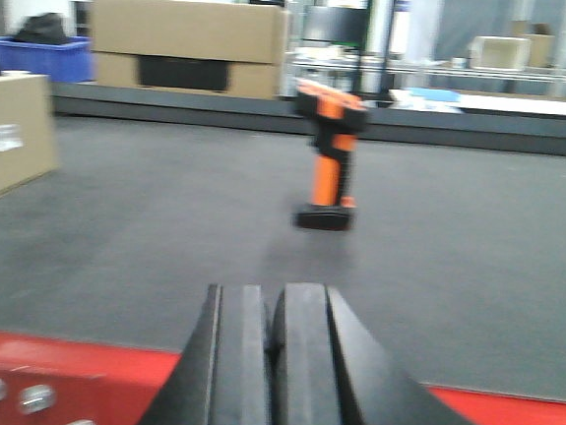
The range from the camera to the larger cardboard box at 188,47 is 117.8 centimeters.
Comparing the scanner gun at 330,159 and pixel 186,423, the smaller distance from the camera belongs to pixel 186,423.
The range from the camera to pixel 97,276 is 47.4 centimeters.
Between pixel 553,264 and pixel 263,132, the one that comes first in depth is pixel 553,264.
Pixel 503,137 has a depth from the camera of 111.4 centimeters.
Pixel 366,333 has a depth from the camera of 9.6 centimeters.
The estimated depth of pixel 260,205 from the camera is 69.5 centimeters.
